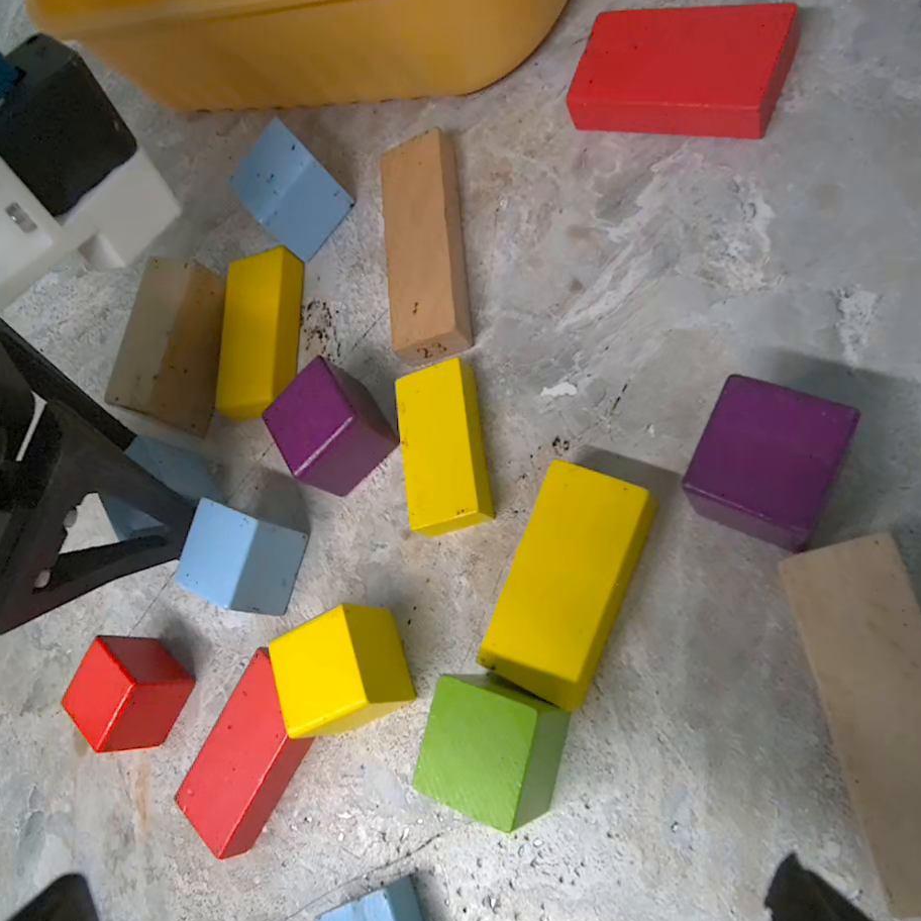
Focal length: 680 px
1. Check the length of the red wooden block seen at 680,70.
approximately 6.1 centimetres
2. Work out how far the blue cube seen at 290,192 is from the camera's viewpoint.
approximately 25.0 centimetres
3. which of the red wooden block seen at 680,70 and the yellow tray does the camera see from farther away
the yellow tray
